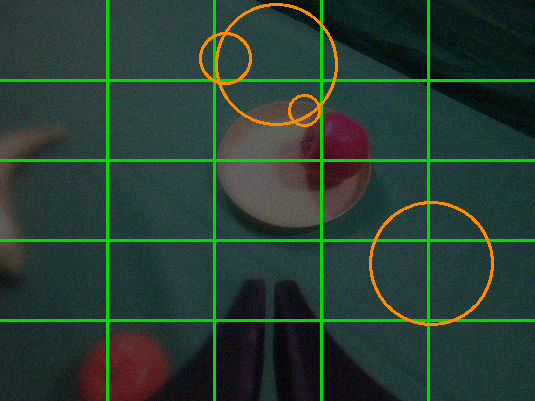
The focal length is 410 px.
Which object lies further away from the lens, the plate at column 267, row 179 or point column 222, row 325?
the plate at column 267, row 179
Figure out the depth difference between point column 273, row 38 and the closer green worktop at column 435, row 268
about 7.5 inches
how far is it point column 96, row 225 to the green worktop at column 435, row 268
about 15.0 inches
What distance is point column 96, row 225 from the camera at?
about 18.8 inches
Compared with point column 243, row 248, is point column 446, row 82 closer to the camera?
nope
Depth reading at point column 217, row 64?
about 24.1 inches
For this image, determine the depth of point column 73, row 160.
about 20.6 inches
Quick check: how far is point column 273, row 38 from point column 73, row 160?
about 13.5 inches
